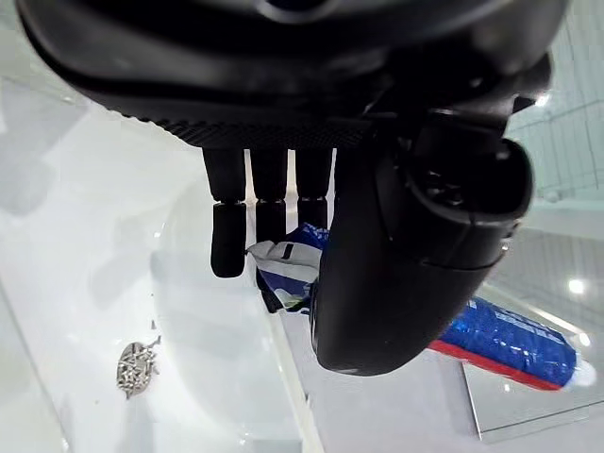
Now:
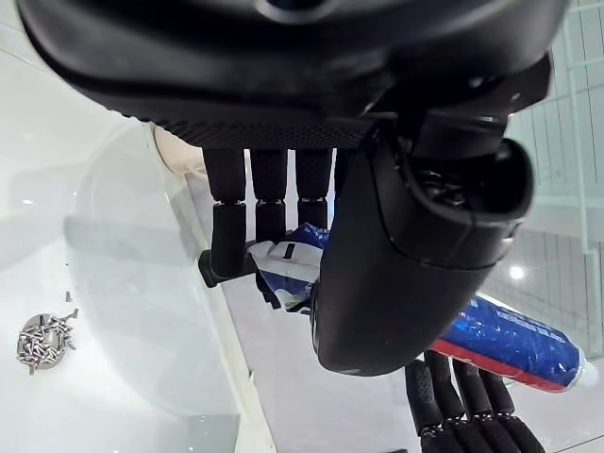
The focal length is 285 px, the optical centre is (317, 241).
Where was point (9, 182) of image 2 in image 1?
[112, 229]
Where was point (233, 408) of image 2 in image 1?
[295, 433]
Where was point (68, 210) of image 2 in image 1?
[153, 247]
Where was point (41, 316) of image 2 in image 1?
[133, 344]
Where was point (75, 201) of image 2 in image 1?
[159, 238]
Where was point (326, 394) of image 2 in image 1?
[381, 420]
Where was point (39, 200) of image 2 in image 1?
[132, 241]
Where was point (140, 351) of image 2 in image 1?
[211, 375]
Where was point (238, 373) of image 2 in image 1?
[296, 397]
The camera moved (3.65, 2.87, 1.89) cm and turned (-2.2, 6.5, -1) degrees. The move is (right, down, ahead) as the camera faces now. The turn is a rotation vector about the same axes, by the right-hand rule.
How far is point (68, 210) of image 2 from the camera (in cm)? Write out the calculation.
In image 1: (153, 247)
Lens distortion: small
With the camera's turn undone = (153, 247) rotated by (2.2, -6.5, 1) degrees = (107, 233)
Parallax in x = 107 − 68 = 39 px
Pixels from centre = 107 − 317 = -210 px
Depth = (focal length × move right − pixels from centre × move ahead) ÷ parallax = (285 × 3.65 − (-210) × 1.89) ÷ 39 = (1040.25 − (-396.9)) ÷ 39 = 1437.15 ÷ 39 = 36.9 cm
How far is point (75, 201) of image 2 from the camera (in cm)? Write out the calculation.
In image 1: (159, 238)
Lens distortion: small
With the camera's turn undone = (159, 238) rotated by (2.2, -6.5, 1) degrees = (114, 223)
Parallax in x = 114 − 75 = 39 px
Pixels from centre = 114 − 317 = -203 px
Depth = (focal length × move right − pixels from centre × move ahead) ÷ parallax = (285 × 3.65 − (-203) × 1.89) ÷ 39 = (1040.25 − (-383.67)) ÷ 39 = 1423.92 ÷ 39 = 36.5 cm
